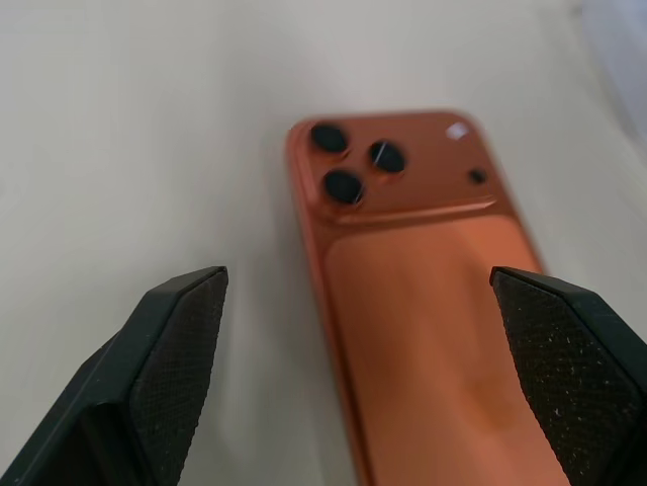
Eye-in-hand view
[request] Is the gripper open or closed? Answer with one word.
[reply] Open
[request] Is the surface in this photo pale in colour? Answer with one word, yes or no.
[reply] Yes
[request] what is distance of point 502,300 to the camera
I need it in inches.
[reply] In camera coordinates, point 502,300 has a depth of 3.8 inches.
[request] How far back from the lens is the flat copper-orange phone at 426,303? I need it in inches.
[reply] Relative to the camera, the flat copper-orange phone at 426,303 sits at a depth of 4.3 inches.
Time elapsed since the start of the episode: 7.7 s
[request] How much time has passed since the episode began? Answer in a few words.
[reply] 7.7 seconds
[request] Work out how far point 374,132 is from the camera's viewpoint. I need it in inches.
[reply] The distance between the lens and point 374,132 is 5.1 inches.
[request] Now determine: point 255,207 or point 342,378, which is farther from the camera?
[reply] Looking at point 255,207 and point 342,378, the one further back is point 255,207.
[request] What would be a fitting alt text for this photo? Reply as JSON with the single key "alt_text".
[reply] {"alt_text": "An orange phone lying on a pale surface between two dark gripper fingers"}
